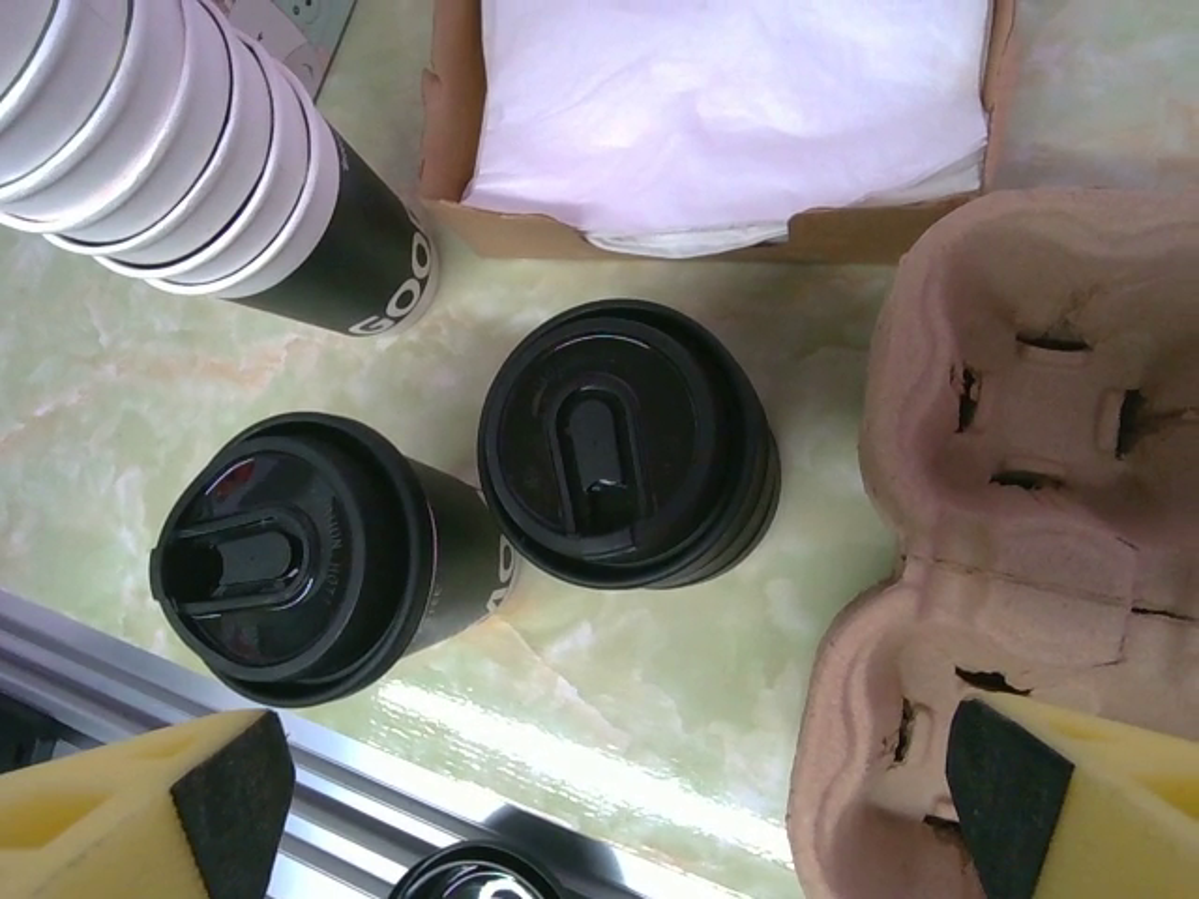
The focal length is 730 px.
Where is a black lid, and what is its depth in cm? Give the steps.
Position in the image: (619, 416)
Edge pixels: (552, 572), (678, 313)
Apparent size = √((678 − 552)² + (572 − 313)²) = 288 px
Actual size ≈ 8.7 cm
Depth = focal length × actual size / apparent size = 730 × 8.7 / 288 = 22.1 cm
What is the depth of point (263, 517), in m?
0.21
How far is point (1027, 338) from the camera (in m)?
0.23
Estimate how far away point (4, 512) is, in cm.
40.8
